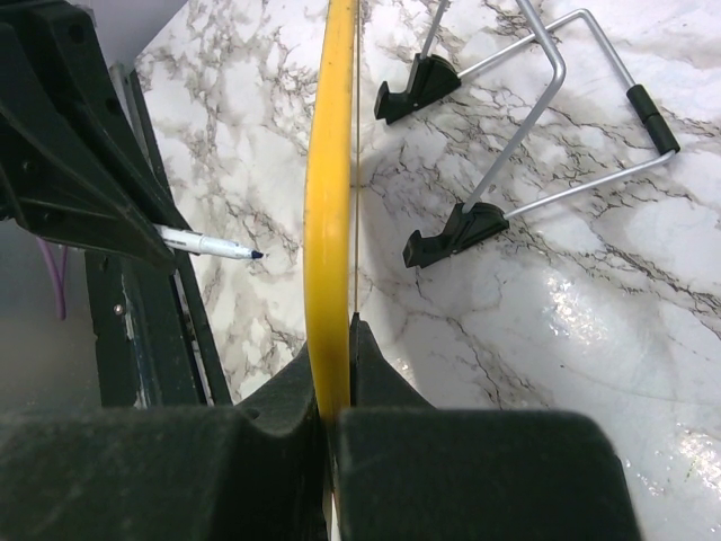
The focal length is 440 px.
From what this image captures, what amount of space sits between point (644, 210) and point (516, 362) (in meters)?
0.121

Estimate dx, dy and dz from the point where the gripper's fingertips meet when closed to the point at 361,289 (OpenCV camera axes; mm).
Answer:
(4, -7, 201)

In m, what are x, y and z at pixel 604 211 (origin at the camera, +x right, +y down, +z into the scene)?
(0.153, -0.039, 0.278)

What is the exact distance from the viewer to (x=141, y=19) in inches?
27.37

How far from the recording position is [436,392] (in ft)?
0.966

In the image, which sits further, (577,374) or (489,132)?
(489,132)

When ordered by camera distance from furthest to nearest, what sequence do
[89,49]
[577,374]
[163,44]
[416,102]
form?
[163,44]
[416,102]
[577,374]
[89,49]

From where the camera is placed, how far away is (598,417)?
246mm

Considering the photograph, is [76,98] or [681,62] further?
[681,62]

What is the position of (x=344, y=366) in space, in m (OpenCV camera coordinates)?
(-0.003, 0.016, 0.077)

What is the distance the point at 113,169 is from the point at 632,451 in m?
0.306

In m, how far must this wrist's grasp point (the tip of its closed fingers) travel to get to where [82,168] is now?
0.148

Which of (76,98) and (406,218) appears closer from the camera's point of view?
(76,98)

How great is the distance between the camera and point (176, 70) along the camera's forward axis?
622mm

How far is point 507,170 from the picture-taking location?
1.048 ft

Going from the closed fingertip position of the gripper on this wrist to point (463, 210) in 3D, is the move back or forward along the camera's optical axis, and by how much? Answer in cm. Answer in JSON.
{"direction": "forward", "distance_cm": 12.7}

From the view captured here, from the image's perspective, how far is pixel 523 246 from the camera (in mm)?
297

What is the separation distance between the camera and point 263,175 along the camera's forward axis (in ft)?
1.490

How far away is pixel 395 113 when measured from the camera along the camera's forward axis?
378 mm

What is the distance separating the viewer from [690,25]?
0.289 metres

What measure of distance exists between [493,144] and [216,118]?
35.1 centimetres

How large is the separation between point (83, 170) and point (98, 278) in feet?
1.314

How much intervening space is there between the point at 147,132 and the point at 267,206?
0.976 feet

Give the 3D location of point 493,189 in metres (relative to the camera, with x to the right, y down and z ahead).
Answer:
(0.094, -0.060, 0.320)

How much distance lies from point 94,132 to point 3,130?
0.034 m

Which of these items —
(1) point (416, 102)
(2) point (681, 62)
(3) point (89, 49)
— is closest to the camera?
(3) point (89, 49)

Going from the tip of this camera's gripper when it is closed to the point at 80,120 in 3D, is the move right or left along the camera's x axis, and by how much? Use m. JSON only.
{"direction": "left", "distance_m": 0.129}
